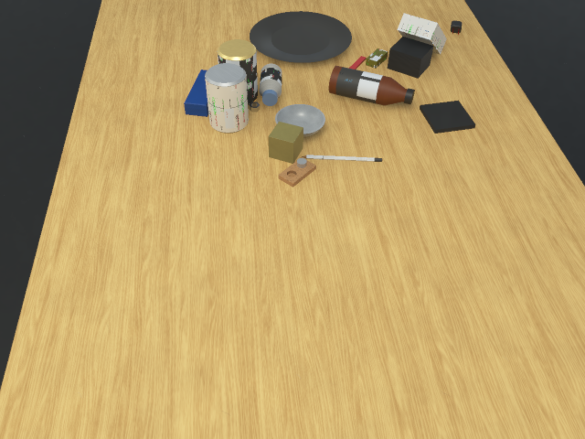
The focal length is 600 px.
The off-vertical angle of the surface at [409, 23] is 41°.
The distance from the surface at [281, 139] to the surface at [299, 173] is 6.7 centimetres.
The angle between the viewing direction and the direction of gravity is 44°.
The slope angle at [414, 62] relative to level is 89°.
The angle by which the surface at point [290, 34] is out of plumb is 90°.
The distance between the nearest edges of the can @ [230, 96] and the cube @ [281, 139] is 7.6 centimetres.
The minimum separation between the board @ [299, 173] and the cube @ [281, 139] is 0.5 centimetres.
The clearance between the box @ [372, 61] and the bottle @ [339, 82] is 8.9 centimetres.
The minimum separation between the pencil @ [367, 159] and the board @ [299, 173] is 0.7 centimetres.
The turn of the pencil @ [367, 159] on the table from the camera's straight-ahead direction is 88°.
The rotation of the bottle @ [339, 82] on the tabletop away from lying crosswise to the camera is 21°.
